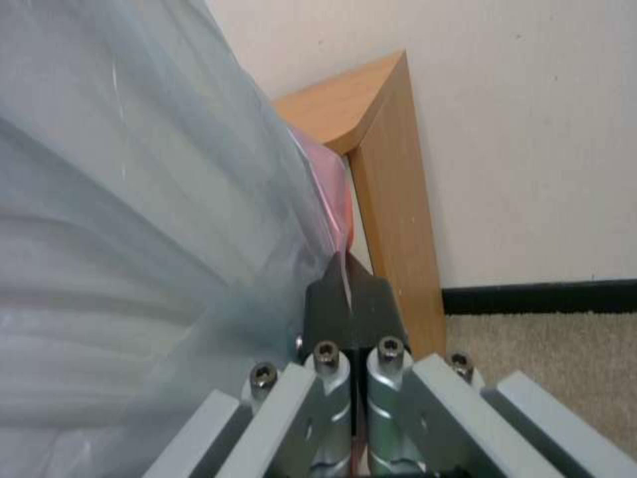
- Has point [595, 249] got more than 0.26m of space between it and the camera? Answer in JSON.
- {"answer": true}
- Distance of point [379, 216] from the lens? Use meters. Answer in JSON.
- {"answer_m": 0.323}
- Range to point [385, 143]? Use meters. Answer in JSON.
- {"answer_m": 0.364}
- Which is farther out, point [525, 351] or point [475, 311]? Answer in JSON.
- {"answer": "point [475, 311]"}
- Answer this for the image: point [367, 216] closer to the camera than point [503, 287]? Answer in JSON.
- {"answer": true}
- Determine the distance from point [503, 287] to point [367, 216]. Use meters. Answer in JSON.
- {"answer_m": 0.500}
- What is the true 3D distance from point [385, 143] to point [379, 216]? Use meters. Answer in JSON.
- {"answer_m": 0.077}
